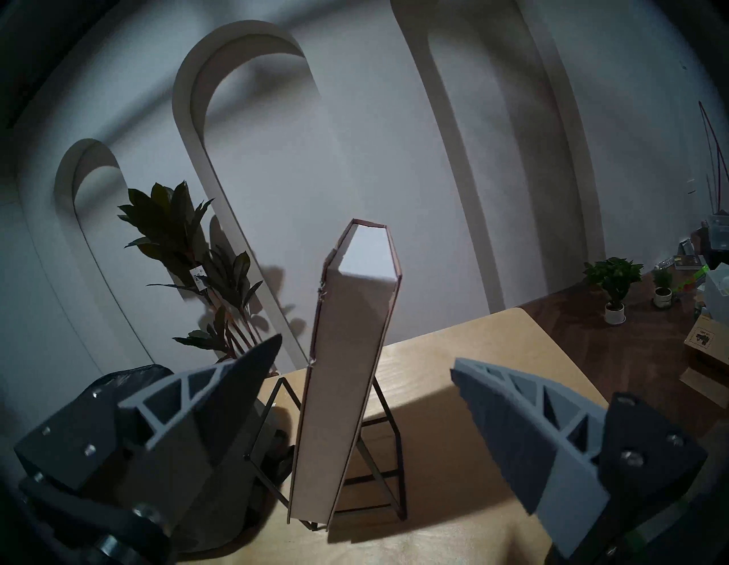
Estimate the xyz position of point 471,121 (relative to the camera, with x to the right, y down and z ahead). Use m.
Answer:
(0.629, -0.910, 1.467)

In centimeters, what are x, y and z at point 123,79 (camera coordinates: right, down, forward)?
(-143.2, -122.4, 126.3)

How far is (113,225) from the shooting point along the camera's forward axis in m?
1.741

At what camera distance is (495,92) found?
140.4cm

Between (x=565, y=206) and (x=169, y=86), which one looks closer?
(x=169, y=86)

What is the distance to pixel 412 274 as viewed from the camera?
1.571 metres

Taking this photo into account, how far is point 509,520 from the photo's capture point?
21.3 cm

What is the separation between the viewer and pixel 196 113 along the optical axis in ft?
4.964

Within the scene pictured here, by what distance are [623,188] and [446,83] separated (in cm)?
118.3

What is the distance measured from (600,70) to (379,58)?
123.7cm

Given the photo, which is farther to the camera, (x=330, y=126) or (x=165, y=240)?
(x=330, y=126)

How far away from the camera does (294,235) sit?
173.1 cm

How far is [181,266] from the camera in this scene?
1.395 metres

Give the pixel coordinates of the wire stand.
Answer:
(398, 474)

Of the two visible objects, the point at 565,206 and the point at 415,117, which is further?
the point at 565,206

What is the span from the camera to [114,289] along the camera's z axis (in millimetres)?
1907

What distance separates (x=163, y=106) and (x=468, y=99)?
67.54 inches

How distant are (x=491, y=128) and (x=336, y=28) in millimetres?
991
